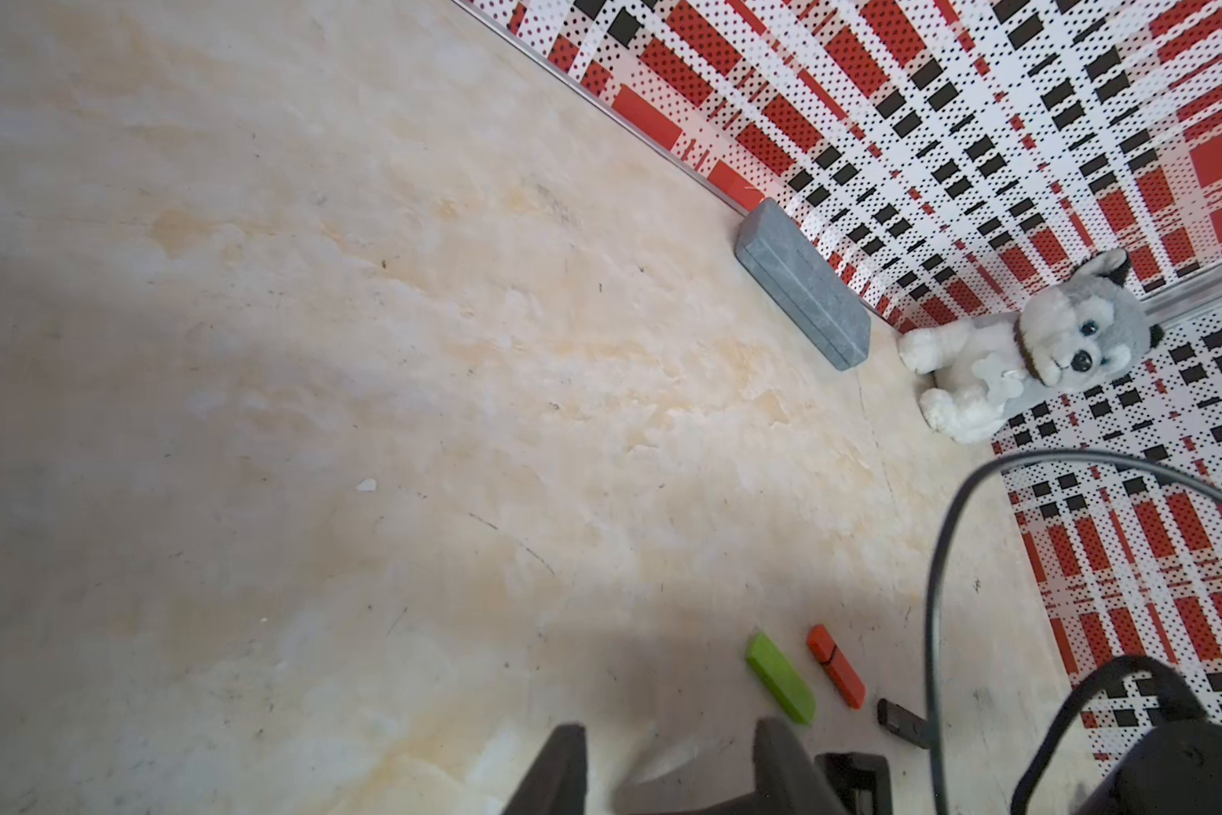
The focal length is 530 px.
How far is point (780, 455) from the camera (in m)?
0.412
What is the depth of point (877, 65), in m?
0.456
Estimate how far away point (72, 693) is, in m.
0.147
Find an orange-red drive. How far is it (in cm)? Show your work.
Position in the image: (819, 641)
Opposite edges: (811, 629), (862, 705)
Span in the image = √((862 − 811)² + (705 − 629)²) = 92 px
True span ≈ 6.0 cm
Distance from the camera = focal length × true span / span in the image = 530 × 6.0 / 92 = 34.6 cm
